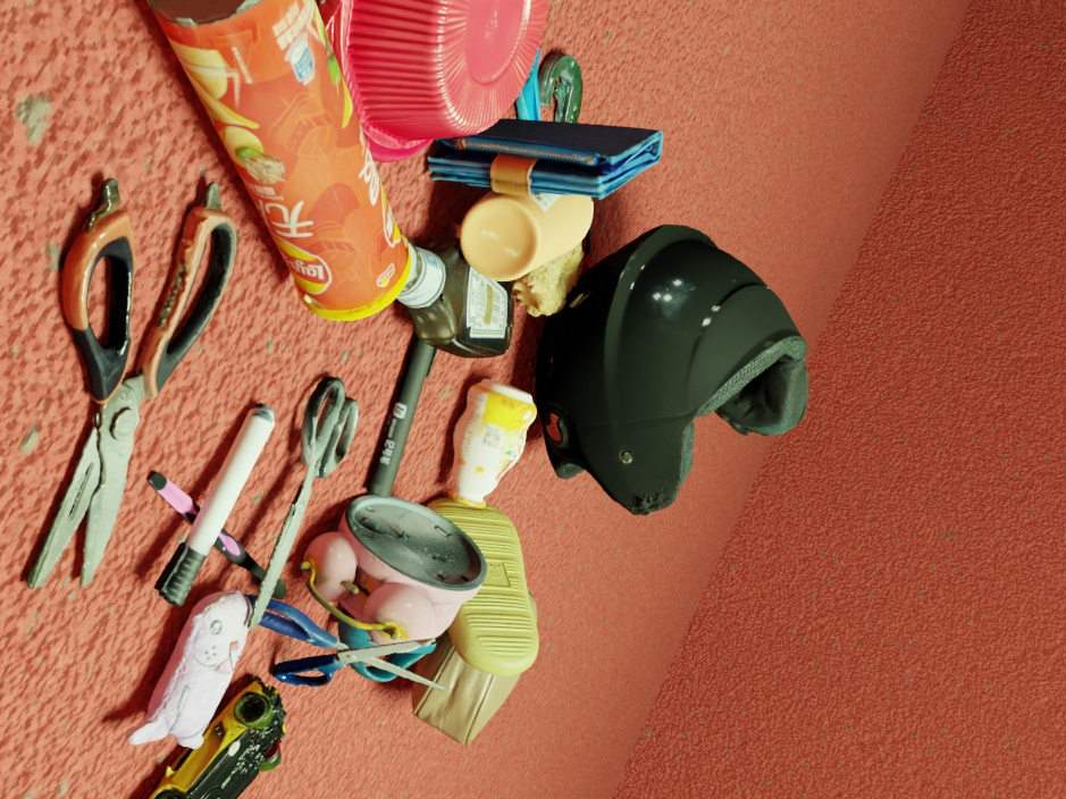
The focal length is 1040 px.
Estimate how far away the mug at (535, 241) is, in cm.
76.0
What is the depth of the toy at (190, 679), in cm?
65.8
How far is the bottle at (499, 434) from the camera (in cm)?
90.9
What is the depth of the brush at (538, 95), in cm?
85.6
